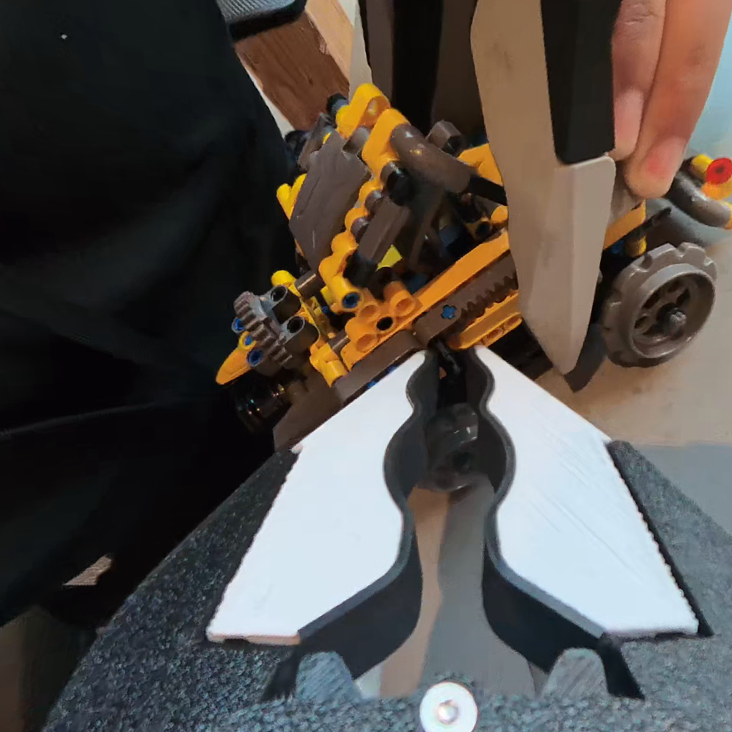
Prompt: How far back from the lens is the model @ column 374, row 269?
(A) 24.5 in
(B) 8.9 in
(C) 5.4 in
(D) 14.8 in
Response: C

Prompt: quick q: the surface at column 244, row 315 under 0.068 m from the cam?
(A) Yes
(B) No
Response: B

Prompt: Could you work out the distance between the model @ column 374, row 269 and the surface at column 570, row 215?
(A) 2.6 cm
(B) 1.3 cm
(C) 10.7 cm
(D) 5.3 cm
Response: D

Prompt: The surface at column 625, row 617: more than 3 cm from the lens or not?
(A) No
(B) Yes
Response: B

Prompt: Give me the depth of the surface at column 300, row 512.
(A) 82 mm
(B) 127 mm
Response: A

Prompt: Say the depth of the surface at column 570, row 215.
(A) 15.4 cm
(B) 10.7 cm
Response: B

